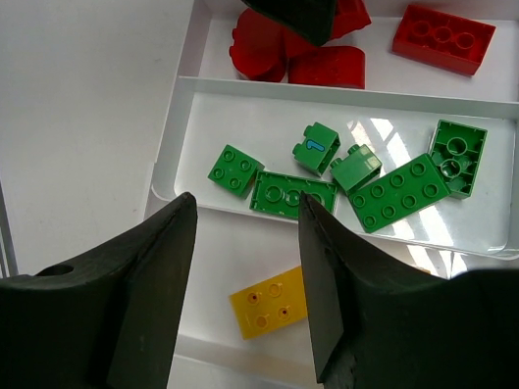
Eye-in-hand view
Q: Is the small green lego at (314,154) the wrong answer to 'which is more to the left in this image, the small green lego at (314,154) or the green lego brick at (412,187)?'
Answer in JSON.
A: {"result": "no"}
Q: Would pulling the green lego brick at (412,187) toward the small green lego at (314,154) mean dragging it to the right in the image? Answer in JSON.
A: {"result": "no"}
